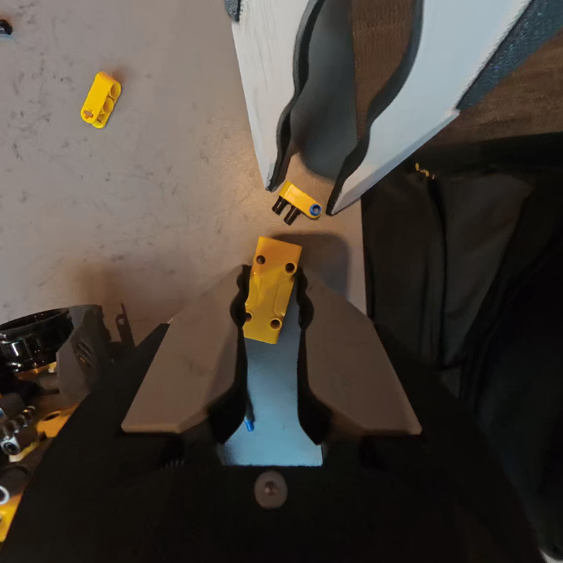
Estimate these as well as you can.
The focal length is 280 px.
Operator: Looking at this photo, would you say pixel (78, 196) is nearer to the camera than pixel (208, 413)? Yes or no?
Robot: No.
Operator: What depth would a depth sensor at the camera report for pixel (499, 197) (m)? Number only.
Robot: 0.261
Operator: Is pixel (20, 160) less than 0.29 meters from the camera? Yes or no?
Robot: Yes.
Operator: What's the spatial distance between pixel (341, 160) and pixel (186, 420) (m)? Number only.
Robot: 0.135
